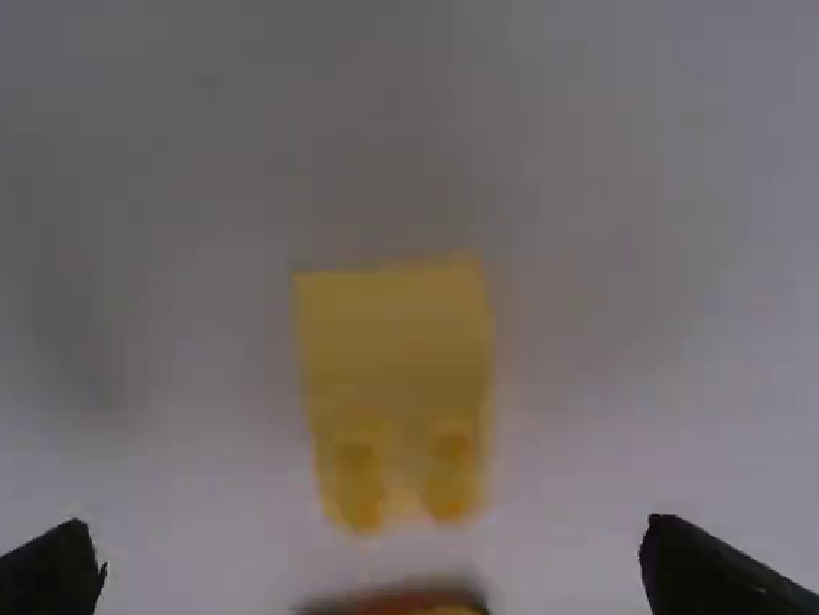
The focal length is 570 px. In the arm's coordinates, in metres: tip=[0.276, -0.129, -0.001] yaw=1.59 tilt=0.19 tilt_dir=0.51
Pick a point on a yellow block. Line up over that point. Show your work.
Yellow block: pixel (394, 383)
Where the gripper would land: (358, 423)
Error right in the picture: about 0.006 m
Error up in the picture: about 0.017 m
Picture right, in the arm's axes = (cos(yaw), sin(yaw)) = (cos(1.59), sin(1.59)) = (-0.019, 1.000)
Picture up, in the arm's axes = (-sin(yaw), cos(yaw)) = (-1.000, -0.019)
Move = error right * picture right + error up * picture up = 0.006 * (-0.019, 1.000) + 0.017 * (-1.000, -0.019) = (-0.017, 0.006) m
New position = tip + move = (0.276, -0.129) + (-0.017, 0.006) = (0.259, -0.123) m
Length of the move = sqrt((-0.017)^2 + 0.006^2) = 0.018 m
Already lined up (within 0.02 m)? 0.018 < 0.02, so yes
